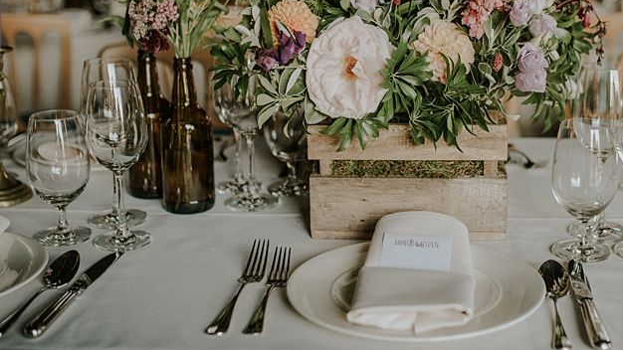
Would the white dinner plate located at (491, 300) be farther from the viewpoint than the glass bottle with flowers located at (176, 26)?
No
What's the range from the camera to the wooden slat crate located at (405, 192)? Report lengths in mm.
Approximately 1625 mm
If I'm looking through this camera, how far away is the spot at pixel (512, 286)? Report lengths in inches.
Approximately 57.1 in
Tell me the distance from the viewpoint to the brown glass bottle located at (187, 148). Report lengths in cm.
Approximately 171.7 cm
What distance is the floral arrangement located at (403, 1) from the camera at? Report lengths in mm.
Approximately 1640 mm
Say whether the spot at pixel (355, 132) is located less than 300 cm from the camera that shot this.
Yes
